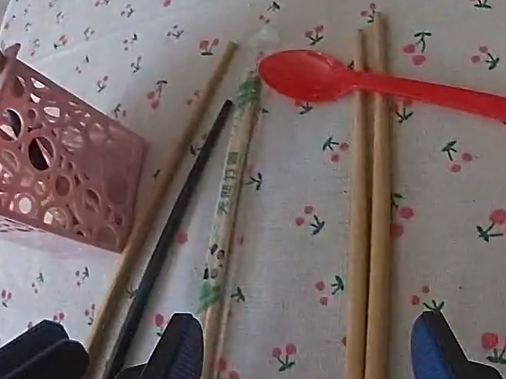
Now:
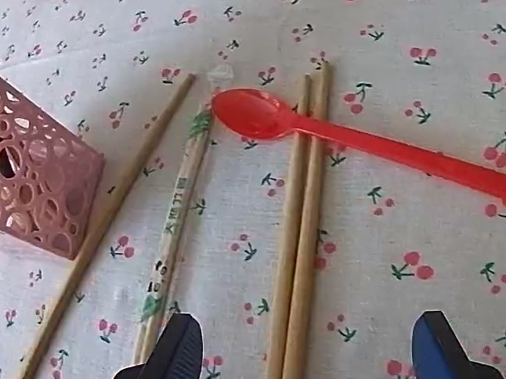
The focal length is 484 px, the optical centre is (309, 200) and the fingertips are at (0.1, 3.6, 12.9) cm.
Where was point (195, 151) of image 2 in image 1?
[245, 122]
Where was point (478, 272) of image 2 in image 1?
out of view
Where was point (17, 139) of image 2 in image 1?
[48, 128]
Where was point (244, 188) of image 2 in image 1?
[304, 156]
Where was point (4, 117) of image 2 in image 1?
[31, 105]
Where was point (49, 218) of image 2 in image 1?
[91, 209]
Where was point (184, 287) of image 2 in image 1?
[246, 271]
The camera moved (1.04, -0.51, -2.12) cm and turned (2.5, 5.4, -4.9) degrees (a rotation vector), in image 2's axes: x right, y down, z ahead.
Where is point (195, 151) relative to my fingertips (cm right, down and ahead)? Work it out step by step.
Match in image 1: (245, 122)
Lens distortion: small
With the camera's turn undone = (245, 122) rotated by (-2.5, -5.4, 4.9) degrees = (205, 135)
Disparity in y = 135 − 151 = -16 px
Pixels from centre = 135 − 200 = -65 px
Depth = (focal length × move down − pixels from centre × move ahead) / disparity = (484 × (-0.51) − (-65) × (-2.12)) / (-16) = (-246.84 − 137.8) / (-16) = -384.64 / (-16) = 24.0 cm
Right of the camera = (x − centre x) × depth / focal length = (195 − 309) × 24.0 / 484 = -5.7 cm
Down from the camera = (y − centre y) × depth / focal length = (151 − 200) × 24.0 / 484 = -2.4 cm
From the fingertips = (right, down, depth) − fingertips = (-5.7, -2.4, 24.0) − (0.1, 3.6, 12.9) = (-5.8, -6.0, 11.1) cm
Between the fingers? no
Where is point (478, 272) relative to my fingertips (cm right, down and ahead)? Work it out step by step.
Match in image 1: out of view, so can't triangulate
Estimated depth ≈ 18.8 cm
Right of the camera ≈ 6.9 cm
Down from the camera ≈ 3.0 cm
From the fingertips = (right, down, depth) − fingertips = (6.9, 3.0, 18.8) − (0.1, 3.6, 12.9) = (6.8, -0.6, 5.9) cm
Between the fingers? no
